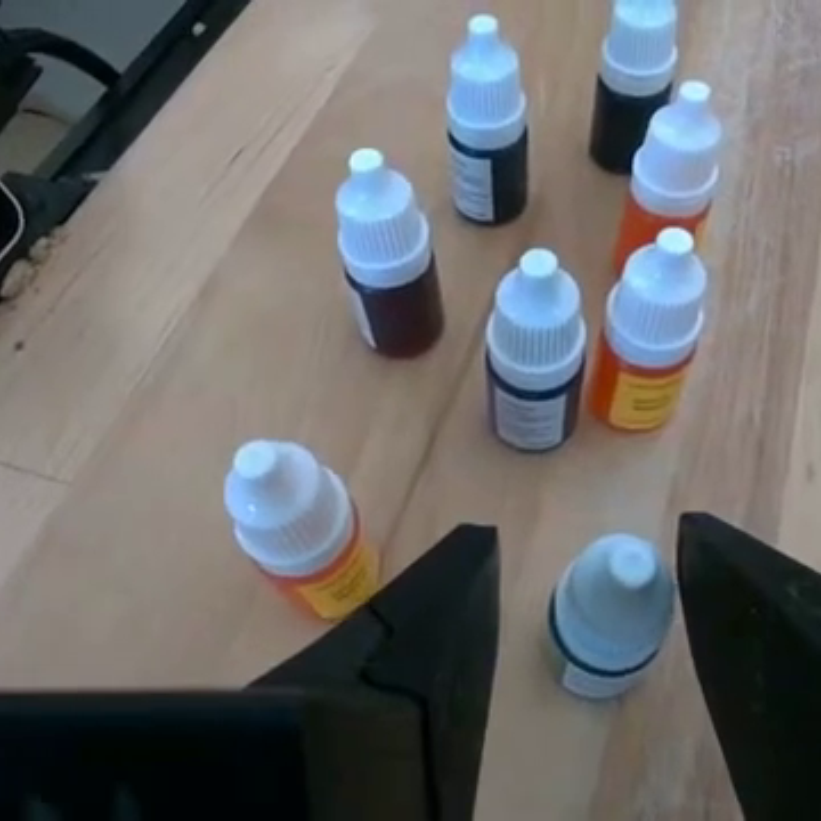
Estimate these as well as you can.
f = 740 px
Which piece, right or left, would the white cap near (482, 106) land in if the picture were sliced top to bottom at a point between the tiny white-capped bottle near (614, 596) and the white cap near (482, 106)?
Answer:
Left.
Assuming the white cap near (482, 106) and the tiny white-capped bottle near (614, 596) were identical in real size, which would cover more pixels, the tiny white-capped bottle near (614, 596) or the white cap near (482, 106)?
Answer:
The tiny white-capped bottle.
If the two were slid sideways, each keeping its distance from the camera, until they overlapped in the picture, which of the white cap near (482, 106) or the tiny white-capped bottle near (614, 596) would be partly hidden?
Answer:
The white cap.
Calling sorted(objects, key=lambda o: o.y) on pixel coordinates with y pointing down, which is last, the small white-capped bottle near (539, 327) or the white cap near (482, 106)?
Answer:
The small white-capped bottle.
In top-left-origin pixel coordinates, is the y of the white cap near (482, 106) minus the y of the tiny white-capped bottle near (614, 596) negative or positive?
Answer:
Negative.
Someone told to hand over the left one of the tiny white-capped bottle near (614, 596) and the white cap near (482, 106), as seen in this photo, gives the tiny white-capped bottle near (614, 596). Was that wrong?
Answer:
Yes.
